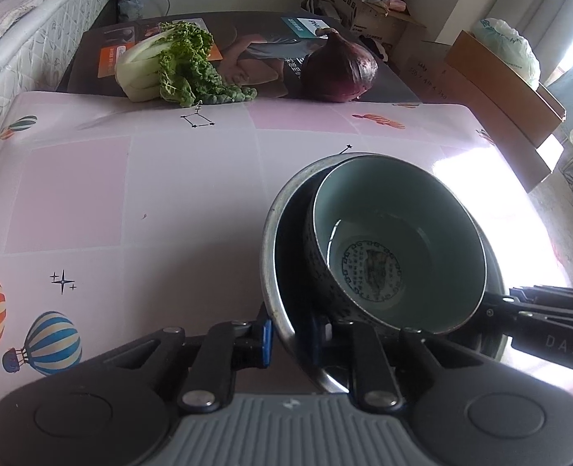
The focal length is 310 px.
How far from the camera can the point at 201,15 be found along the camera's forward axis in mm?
471

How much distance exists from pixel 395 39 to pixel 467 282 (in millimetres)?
1452

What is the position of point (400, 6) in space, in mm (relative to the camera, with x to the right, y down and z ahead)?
(501, -1011, 1029)

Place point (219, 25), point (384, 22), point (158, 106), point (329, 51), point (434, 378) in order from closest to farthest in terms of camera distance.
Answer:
point (434, 378) < point (158, 106) < point (329, 51) < point (219, 25) < point (384, 22)

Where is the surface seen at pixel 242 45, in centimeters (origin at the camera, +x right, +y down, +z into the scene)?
(-7.2, -30.4, 43.1)

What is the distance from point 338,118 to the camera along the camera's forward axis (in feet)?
0.979

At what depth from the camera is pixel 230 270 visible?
0.616ft

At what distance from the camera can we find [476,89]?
687mm

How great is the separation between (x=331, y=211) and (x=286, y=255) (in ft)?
0.180

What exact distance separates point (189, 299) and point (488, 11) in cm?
156.0

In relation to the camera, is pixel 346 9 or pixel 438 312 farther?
pixel 346 9

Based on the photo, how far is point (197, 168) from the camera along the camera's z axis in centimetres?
22.1

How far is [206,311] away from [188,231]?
5.5cm

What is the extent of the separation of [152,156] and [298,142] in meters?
0.122

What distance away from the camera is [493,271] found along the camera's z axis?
0.553 feet

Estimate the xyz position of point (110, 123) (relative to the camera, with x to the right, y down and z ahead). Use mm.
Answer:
(-161, -101, 236)

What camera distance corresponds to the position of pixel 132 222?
188mm

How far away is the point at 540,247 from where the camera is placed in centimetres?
28.1

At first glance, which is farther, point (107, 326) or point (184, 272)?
point (184, 272)

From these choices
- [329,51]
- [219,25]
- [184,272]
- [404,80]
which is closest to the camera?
[184,272]

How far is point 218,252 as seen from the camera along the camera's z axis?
0.192 meters

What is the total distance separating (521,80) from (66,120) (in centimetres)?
94.6
